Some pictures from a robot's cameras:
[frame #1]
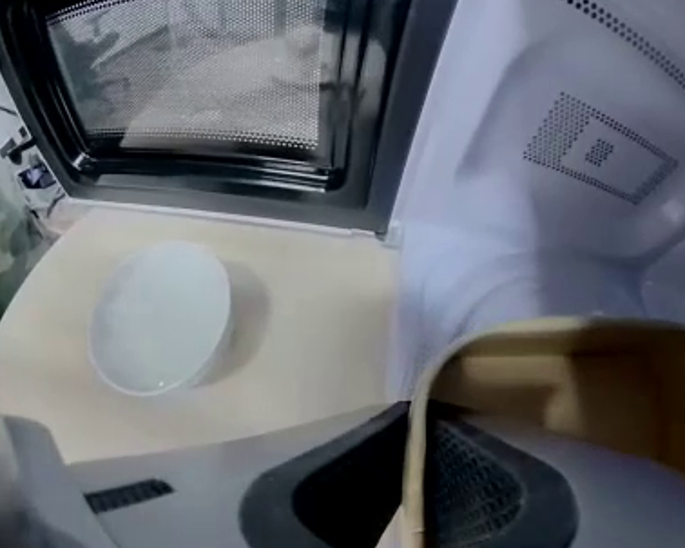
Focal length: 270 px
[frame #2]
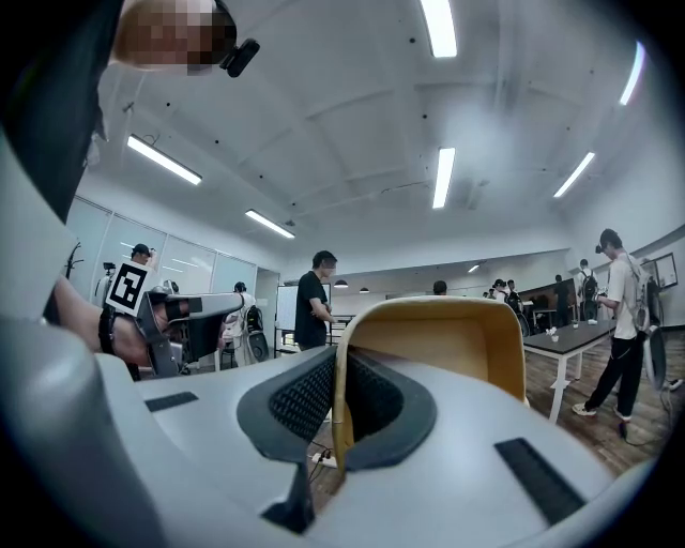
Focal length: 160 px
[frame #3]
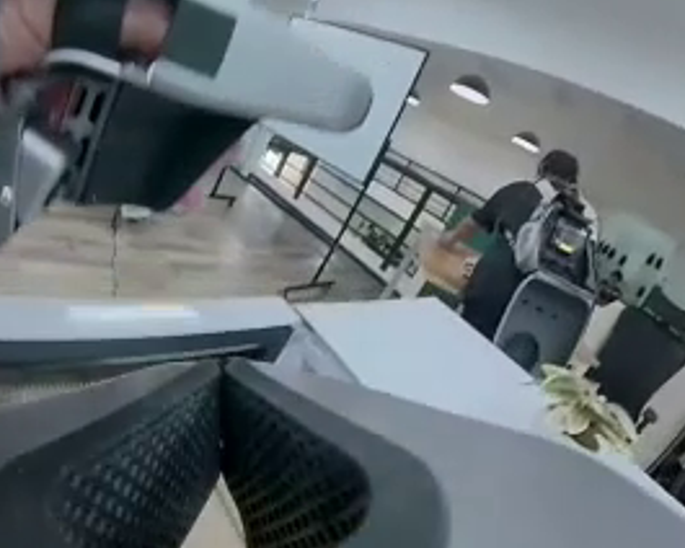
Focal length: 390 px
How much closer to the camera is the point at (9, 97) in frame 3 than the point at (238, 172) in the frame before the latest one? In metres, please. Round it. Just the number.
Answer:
2.52
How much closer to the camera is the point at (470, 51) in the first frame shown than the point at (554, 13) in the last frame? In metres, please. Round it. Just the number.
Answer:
2.56
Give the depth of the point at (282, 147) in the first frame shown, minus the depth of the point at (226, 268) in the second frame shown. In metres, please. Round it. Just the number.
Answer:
-3.17
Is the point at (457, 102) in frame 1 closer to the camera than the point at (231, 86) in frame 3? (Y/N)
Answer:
N
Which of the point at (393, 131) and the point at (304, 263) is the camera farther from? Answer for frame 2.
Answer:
point at (304, 263)
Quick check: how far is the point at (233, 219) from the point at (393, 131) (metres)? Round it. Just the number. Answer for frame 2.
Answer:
4.10
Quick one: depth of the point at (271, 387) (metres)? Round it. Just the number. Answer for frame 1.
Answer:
0.20
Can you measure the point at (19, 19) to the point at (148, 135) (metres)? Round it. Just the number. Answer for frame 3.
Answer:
0.07
